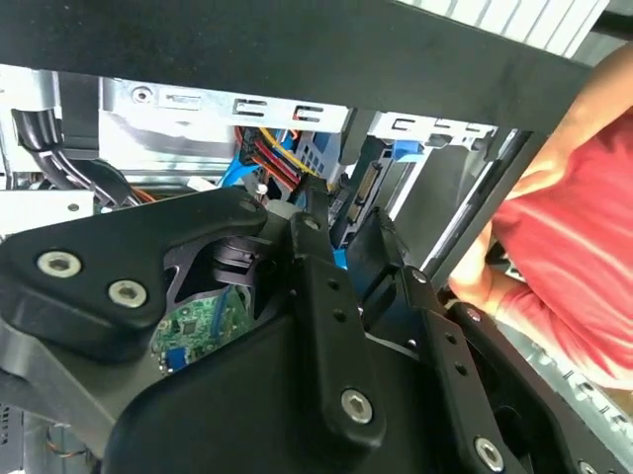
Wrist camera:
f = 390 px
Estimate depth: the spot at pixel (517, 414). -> Its depth is about 9.1 centimetres.
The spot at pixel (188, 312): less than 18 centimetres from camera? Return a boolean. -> False
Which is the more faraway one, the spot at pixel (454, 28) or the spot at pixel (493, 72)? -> It would be the spot at pixel (493, 72).
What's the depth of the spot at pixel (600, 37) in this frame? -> Roughly 82.2 centimetres from the viewpoint.
